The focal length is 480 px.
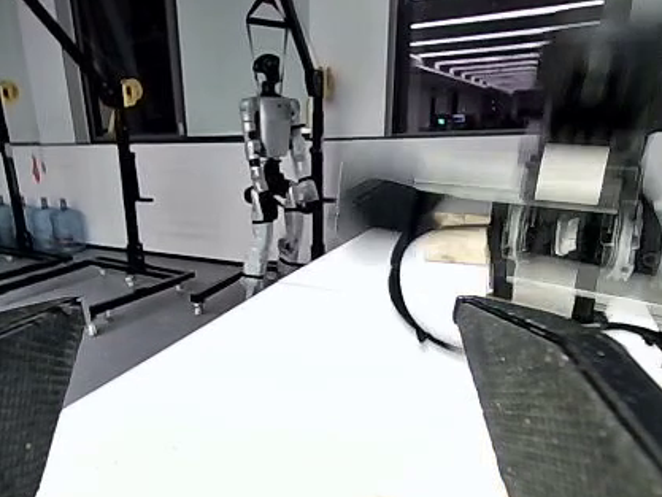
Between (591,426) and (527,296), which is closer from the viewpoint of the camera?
(591,426)

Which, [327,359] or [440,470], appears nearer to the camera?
[440,470]

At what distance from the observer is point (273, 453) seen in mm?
462

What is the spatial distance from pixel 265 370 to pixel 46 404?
557 millimetres

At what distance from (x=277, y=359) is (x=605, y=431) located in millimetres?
607

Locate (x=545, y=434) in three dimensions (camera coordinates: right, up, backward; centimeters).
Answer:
(3.1, -2.7, -7.2)

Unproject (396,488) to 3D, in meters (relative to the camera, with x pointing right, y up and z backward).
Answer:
(0.056, -0.211, -0.422)

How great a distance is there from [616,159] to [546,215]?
0.032 metres

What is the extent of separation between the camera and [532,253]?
0.222 metres

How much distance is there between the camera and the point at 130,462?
1.443 feet

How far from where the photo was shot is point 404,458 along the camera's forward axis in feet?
1.514

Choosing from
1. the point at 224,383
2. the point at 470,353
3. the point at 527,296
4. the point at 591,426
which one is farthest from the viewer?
the point at 224,383

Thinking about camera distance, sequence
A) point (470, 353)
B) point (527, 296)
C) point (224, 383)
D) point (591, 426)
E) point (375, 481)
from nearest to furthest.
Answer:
point (591, 426) → point (470, 353) → point (527, 296) → point (375, 481) → point (224, 383)

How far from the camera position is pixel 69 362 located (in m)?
0.086

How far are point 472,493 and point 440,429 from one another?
0.088 metres

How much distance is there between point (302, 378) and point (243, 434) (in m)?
0.125

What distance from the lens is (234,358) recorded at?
64.2cm

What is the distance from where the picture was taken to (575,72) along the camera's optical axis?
19.5 cm

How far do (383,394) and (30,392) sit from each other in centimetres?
52.9

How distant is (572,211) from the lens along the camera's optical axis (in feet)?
0.701

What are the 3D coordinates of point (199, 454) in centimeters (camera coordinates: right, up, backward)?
(-13.0, -20.4, -45.5)

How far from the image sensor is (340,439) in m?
0.485

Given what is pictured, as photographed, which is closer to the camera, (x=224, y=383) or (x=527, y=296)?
(x=527, y=296)
